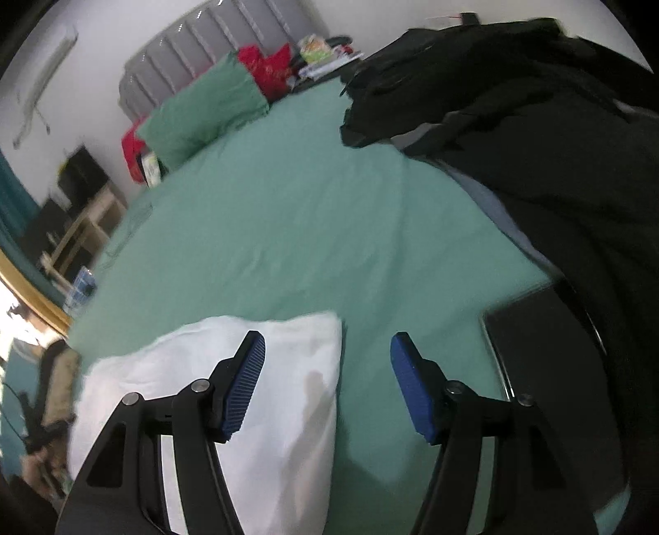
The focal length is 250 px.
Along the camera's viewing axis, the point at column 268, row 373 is 7.3 inches out.
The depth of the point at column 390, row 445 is 4.9 inches.
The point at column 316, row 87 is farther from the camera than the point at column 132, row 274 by 14.9 inches.
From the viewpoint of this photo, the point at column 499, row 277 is 6.1 inches away.
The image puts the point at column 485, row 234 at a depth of 7.1 inches.
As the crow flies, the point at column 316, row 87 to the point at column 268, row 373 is 42.9 inches.
